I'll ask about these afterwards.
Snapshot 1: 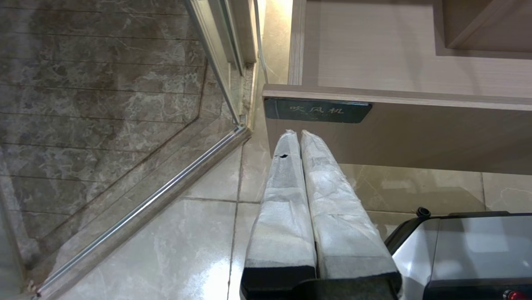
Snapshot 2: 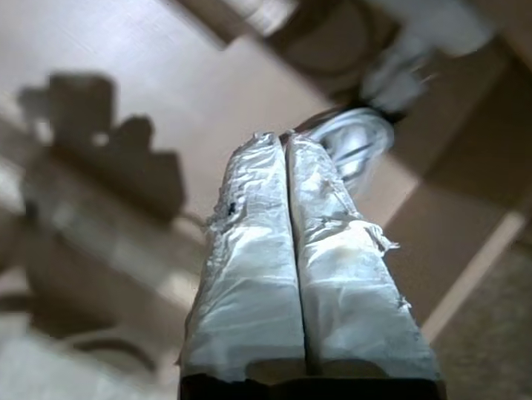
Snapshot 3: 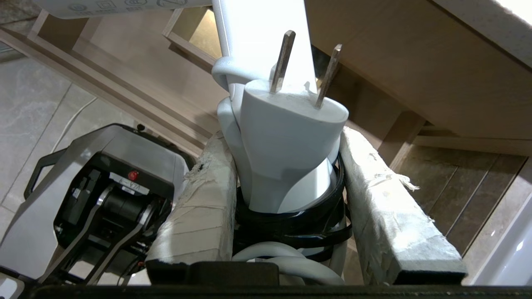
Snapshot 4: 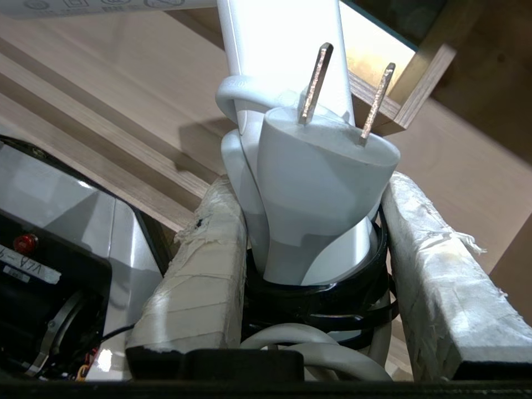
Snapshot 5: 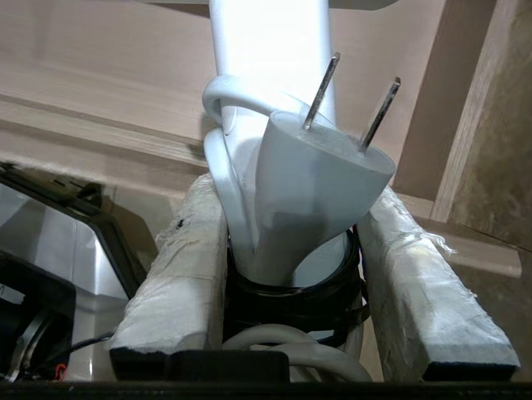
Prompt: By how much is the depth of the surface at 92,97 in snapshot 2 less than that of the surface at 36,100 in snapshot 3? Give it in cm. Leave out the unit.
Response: 50.8

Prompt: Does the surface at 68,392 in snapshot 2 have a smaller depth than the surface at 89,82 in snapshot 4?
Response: no

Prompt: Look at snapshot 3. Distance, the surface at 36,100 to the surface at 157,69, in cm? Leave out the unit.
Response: 52.6

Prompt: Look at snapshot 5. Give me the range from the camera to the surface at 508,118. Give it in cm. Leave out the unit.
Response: 45.6

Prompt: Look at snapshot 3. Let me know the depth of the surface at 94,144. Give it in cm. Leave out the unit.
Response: 74.7

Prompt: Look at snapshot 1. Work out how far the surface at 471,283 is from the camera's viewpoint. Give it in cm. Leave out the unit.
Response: 39.2

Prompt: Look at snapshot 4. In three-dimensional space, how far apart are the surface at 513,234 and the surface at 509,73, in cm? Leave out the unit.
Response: 21.7

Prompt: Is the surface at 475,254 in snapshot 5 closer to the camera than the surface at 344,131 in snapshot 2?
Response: yes

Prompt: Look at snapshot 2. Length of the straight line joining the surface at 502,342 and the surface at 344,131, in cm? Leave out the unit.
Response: 25.6

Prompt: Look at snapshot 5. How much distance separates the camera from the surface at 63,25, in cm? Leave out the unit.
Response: 39.1

